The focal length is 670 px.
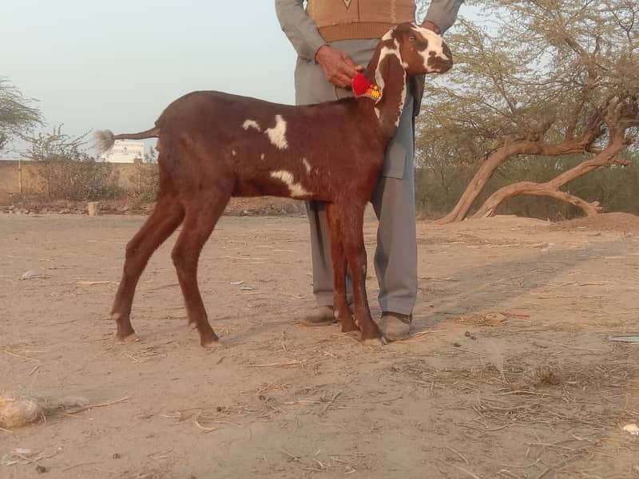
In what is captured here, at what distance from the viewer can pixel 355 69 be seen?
3.79 m

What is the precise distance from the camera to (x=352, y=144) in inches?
145

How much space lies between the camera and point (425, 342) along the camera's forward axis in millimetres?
3656

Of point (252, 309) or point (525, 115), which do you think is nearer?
point (252, 309)

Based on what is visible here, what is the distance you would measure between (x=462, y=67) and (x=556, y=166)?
4.80m

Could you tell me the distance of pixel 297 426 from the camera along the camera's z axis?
2.39 m

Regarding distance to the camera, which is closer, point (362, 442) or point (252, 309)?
point (362, 442)

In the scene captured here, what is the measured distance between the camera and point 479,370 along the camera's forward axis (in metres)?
3.07

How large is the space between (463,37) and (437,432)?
13840 mm

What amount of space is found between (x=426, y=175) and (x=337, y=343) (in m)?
16.6

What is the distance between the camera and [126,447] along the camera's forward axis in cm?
221

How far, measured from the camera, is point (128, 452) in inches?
85.5

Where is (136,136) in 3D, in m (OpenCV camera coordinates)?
(-1.10, -0.62, 4.04)

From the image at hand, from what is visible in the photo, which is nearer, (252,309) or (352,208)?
(352,208)

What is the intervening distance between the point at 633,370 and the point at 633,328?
97 centimetres

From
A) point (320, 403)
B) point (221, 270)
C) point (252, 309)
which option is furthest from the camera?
point (221, 270)

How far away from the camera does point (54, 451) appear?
7.19 ft

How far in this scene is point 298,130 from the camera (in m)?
3.66

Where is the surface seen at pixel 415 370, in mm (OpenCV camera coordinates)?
(443, 600, 3084)

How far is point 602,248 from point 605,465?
23.1 feet

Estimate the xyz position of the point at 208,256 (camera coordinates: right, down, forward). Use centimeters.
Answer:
(-127, 20, 766)

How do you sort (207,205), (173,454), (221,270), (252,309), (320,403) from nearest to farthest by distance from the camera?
1. (173,454)
2. (320,403)
3. (207,205)
4. (252,309)
5. (221,270)

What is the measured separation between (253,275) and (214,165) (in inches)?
112
